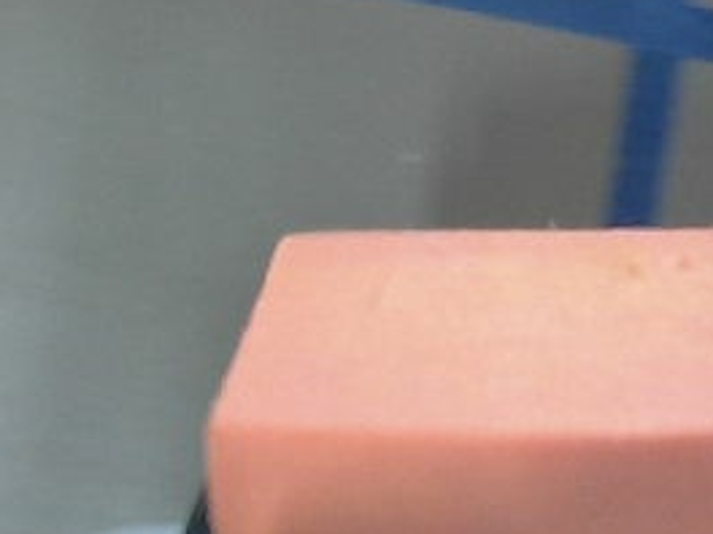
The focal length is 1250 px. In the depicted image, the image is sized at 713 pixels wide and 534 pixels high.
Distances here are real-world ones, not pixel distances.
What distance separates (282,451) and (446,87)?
0.137 metres

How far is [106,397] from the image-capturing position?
246 millimetres

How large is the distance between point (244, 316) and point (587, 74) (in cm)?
8.0

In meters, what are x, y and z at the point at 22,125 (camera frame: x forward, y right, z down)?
(0.241, -0.063, -0.027)

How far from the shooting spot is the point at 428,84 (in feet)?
0.765

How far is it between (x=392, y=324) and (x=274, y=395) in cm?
1.9

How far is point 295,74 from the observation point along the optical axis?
0.235 m

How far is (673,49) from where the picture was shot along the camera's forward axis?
0.229 metres

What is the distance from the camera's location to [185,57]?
0.237 metres

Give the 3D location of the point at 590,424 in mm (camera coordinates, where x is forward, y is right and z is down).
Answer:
(107, 20, 13)

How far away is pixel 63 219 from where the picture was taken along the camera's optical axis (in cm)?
24.3

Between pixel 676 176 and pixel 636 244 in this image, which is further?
pixel 676 176

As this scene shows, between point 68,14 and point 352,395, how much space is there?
0.487 ft

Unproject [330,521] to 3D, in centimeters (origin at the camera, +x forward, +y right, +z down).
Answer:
(10.8, -0.2, 2.1)

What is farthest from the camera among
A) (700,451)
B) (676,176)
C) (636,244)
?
(676,176)

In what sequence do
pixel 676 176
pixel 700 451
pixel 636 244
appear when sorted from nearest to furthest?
1. pixel 700 451
2. pixel 636 244
3. pixel 676 176

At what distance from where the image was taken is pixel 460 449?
106 millimetres

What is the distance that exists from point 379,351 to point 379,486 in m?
0.018

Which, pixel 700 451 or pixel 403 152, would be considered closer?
pixel 700 451

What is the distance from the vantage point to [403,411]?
11.0cm

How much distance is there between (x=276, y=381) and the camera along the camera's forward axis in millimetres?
116

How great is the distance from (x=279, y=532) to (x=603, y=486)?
0.090 feet

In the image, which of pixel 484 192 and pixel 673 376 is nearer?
pixel 673 376
